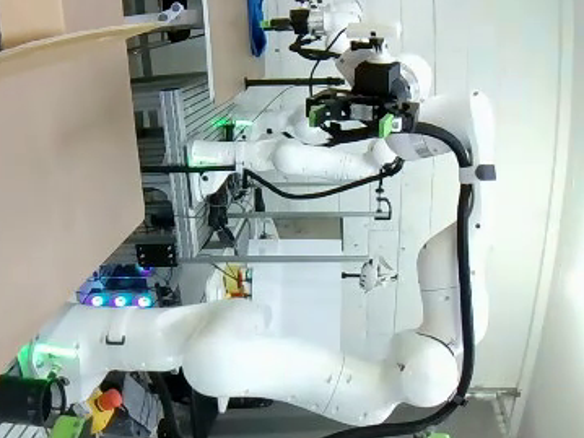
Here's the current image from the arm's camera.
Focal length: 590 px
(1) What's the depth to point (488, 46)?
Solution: about 327 cm
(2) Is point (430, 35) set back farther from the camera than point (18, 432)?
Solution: yes
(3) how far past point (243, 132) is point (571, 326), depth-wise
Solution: about 81 cm
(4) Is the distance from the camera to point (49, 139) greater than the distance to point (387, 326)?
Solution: no
